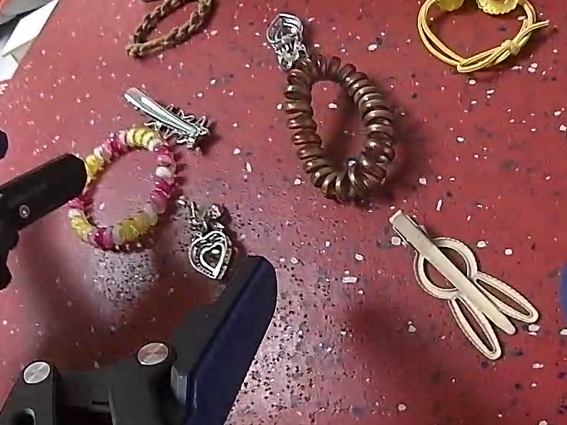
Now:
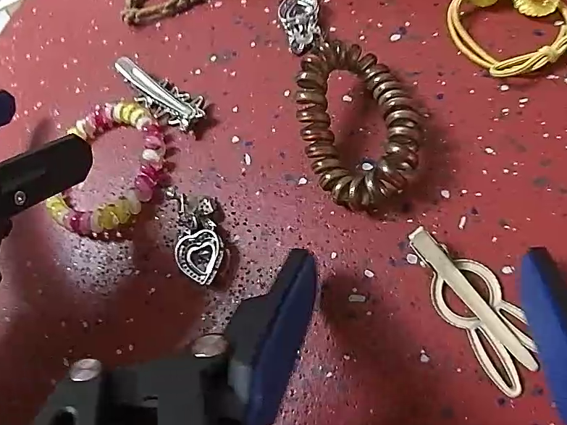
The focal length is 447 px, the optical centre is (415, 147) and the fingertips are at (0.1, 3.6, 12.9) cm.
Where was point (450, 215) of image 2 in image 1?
[427, 199]
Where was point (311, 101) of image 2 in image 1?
[298, 110]
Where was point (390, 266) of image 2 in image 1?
[377, 249]
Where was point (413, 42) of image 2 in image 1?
[389, 49]
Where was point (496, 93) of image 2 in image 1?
[465, 88]
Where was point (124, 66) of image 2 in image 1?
[133, 95]
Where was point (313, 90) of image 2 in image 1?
[300, 101]
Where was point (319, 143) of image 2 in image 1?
[308, 146]
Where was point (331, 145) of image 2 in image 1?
[319, 148]
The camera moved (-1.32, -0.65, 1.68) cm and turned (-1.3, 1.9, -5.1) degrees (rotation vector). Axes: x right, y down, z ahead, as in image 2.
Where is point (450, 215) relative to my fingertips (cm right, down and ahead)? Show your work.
In image 1: (427, 199)
Lens distortion: small
Corrected for the turn = (427, 199) rotated by (1.3, -1.9, 5.1) degrees = (408, 189)
Disparity in x = 408 - 450 = -42 px
Pixels from centre = 408 - 415 = -7 px
Depth = (focal length * move right - pixels from centre * move ahead) / disparity = (447 * (-1.32) - (-7) * 1.68) / (-42) = (-590.04 - (-11.76)) / (-42) = -578.28 / (-42) = 13.8 cm
Right of the camera = (x - centre x) * depth / focal length = (450 - 415) * 13.8 / 447 = 1.1 cm
Down from the camera = (y - centre y) * depth / focal length = (215 - 147) * 13.8 / 447 = 2.1 cm
From the fingertips = (right, down, depth) - fingertips = (1.1, 2.1, 13.8) - (0.1, 3.6, 12.9) = (1.0, -1.5, 0.9) cm
Between the fingers? maybe
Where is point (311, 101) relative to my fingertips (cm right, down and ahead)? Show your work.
In image 1: (298, 110)
Lens distortion: small
Corrected for the turn = (298, 110) rotated by (1.3, -1.9, 5.1) degrees = (286, 88)
Disparity in x = 286 - 311 = -25 px
Pixels from centre = 286 - 415 = -129 px
Depth = (focal length * move right - pixels from centre * move ahead) / disparity = (447 * (-1.32) - (-129) * 1.68) / (-25) = (-590.04 - (-216.72)) / (-25) = -373.32 / (-25) = 14.9 cm
Right of the camera = (x - centre x) * depth / focal length = (311 - 415) * 14.9 / 447 = -3.5 cm
Down from the camera = (y - centre y) * depth / focal length = (101 - 147) * 14.9 / 447 = -1.5 cm
From the fingertips = (right, down, depth) - fingertips = (-3.5, -1.5, 14.9) - (0.1, 3.6, 12.9) = (-3.6, -5.1, 2.0) cm
Between the fingers? no
